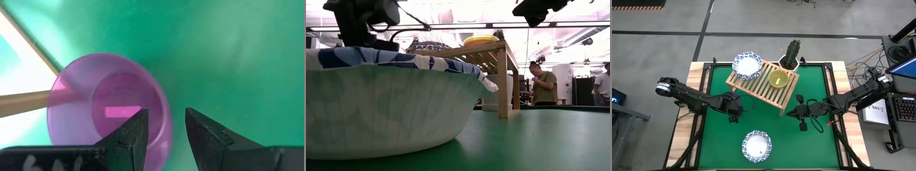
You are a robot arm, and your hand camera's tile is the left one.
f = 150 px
The purple bowl near x=107, y=102 or the shelf leg near x=24, y=103 — which is the hand nearer to? Format: JSON
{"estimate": "purple bowl"}
